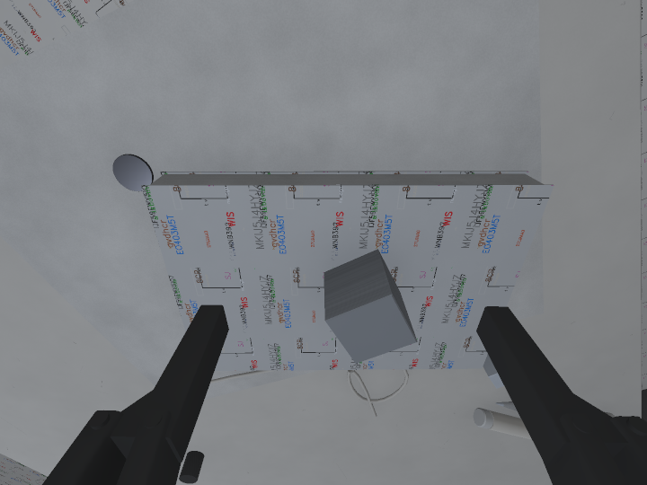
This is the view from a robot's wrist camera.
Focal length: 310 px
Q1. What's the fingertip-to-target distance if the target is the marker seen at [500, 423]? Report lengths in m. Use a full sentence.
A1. From the end effector fingertips to the marker seen at [500, 423] it is 0.296 meters.

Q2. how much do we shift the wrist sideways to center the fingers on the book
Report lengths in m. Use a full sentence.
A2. Seen from the wrist camera, the book is offset from the fingertips by 0.008 meters to the left.

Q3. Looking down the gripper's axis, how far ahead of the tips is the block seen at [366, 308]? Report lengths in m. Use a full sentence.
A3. The remaining forward travel before the fingers are even with the block seen at [366, 308] is 0.026 meters.

